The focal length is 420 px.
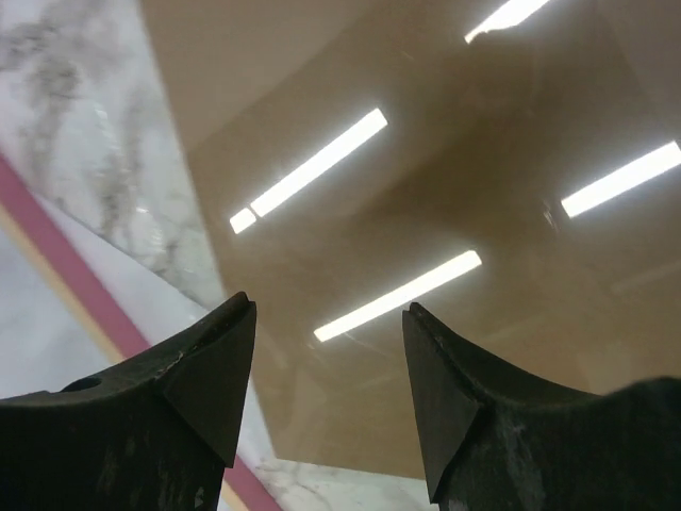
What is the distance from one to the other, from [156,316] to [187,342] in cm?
18.5

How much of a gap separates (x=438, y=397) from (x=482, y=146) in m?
0.107

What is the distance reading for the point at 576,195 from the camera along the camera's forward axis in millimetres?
163

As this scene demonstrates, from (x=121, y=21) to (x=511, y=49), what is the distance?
6.93 inches

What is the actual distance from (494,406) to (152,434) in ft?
0.200

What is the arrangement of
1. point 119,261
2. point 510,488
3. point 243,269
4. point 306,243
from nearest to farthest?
point 510,488 < point 306,243 < point 243,269 < point 119,261

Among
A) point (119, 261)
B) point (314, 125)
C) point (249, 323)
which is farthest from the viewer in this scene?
point (119, 261)

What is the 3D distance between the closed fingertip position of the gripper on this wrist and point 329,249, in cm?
6.4

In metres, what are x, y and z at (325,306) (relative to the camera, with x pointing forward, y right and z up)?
(0.223, -0.010, -0.025)

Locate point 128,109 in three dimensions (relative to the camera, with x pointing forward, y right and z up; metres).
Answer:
(0.214, -0.112, 0.077)

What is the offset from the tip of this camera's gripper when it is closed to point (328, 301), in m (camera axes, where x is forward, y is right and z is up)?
(0.072, -0.002, -0.003)

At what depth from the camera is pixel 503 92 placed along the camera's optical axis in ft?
0.514

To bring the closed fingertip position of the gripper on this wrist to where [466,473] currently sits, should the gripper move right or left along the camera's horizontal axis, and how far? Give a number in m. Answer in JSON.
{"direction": "right", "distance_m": 0.030}

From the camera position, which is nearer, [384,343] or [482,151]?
[482,151]

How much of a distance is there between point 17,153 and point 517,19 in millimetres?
282

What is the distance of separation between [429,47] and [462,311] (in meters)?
0.116

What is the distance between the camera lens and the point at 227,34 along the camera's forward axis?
0.181m

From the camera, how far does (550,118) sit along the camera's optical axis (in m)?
0.155

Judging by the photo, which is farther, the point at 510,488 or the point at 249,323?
the point at 249,323

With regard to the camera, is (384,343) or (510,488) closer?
(510,488)

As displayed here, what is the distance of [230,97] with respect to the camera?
7.57 inches

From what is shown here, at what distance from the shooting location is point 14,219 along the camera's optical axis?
245mm

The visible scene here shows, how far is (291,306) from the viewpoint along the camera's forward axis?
0.230m

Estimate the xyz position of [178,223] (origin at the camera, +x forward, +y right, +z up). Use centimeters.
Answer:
(23.3, -9.3, 2.0)

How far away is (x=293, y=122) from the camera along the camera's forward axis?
7.39 inches

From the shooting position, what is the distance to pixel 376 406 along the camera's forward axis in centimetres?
24.0

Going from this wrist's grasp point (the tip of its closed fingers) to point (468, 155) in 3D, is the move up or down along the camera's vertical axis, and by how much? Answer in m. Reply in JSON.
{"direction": "up", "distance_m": 0.061}
